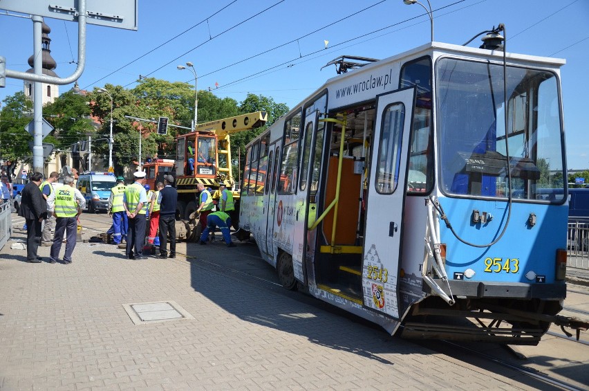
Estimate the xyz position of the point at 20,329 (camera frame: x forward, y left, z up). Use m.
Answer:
(6.27, 3.31, -1.62)

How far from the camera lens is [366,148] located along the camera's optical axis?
7883mm

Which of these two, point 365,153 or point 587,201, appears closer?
point 365,153

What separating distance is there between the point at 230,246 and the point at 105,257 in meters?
3.79

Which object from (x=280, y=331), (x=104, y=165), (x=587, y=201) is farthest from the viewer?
(x=104, y=165)

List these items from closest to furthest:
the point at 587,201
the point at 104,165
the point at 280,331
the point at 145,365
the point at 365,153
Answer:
the point at 145,365 < the point at 280,331 < the point at 365,153 < the point at 587,201 < the point at 104,165

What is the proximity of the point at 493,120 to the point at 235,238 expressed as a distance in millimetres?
12905

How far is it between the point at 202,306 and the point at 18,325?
7.89 ft

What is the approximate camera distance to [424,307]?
217 inches

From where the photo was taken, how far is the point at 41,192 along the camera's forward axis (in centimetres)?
1106

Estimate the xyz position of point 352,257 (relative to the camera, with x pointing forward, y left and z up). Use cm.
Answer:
(765, -86, -92)

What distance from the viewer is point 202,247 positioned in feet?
48.0

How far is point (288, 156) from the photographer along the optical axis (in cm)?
933

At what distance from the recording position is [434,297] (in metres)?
5.52

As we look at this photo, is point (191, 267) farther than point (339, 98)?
Yes

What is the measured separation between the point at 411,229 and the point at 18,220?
24.1 meters

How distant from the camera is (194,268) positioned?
11.1 metres

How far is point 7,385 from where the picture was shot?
15.0ft

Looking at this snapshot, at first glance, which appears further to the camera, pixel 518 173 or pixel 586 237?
pixel 586 237

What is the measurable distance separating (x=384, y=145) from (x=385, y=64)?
967 mm

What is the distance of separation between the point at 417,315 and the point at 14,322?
497 cm

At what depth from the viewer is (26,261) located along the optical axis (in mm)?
11258

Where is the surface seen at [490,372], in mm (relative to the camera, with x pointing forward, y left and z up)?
(5242, -1980, -1788)
